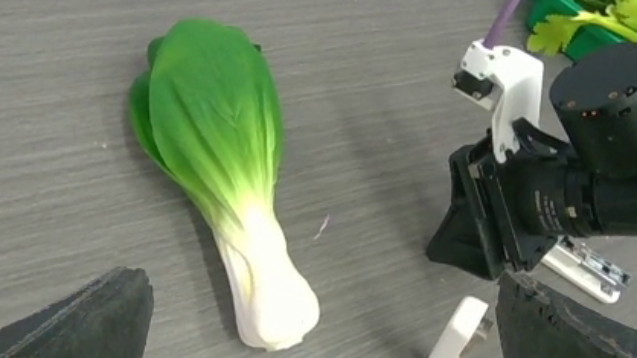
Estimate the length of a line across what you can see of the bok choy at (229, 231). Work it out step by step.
Physical size ≈ 23.2 cm
Edge pixels: (187, 19), (252, 347)
Size in pixels = √((252 − 187)² + (347 − 19)²) = 334 px
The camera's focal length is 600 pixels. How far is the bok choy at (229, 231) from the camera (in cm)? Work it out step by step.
Distance = focal length × physical size ÷ size in pixels = 600 × 23.2 ÷ 334 = 41.7 cm
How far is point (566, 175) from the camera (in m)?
0.364
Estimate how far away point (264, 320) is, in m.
0.382
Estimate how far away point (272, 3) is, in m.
0.548
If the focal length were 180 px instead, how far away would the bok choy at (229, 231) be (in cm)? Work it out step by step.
Distance = focal length × physical size ÷ size in pixels = 180 × 23.2 ÷ 334 = 12.5 cm
